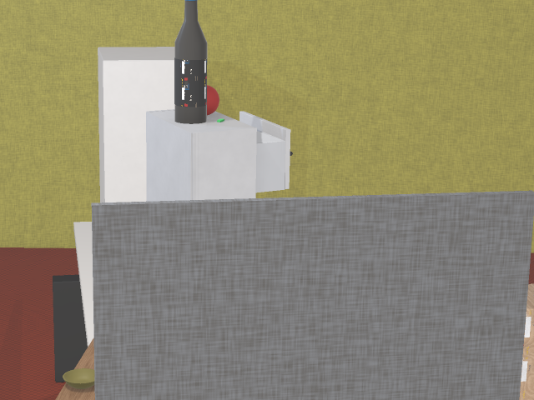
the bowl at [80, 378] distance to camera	2.99 m
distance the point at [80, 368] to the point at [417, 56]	3.85 m
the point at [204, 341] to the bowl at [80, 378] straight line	0.52 m
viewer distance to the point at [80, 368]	3.00 m
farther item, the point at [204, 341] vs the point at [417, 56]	The point at [417, 56]
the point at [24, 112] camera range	6.46 m
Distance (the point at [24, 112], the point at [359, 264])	4.16 m
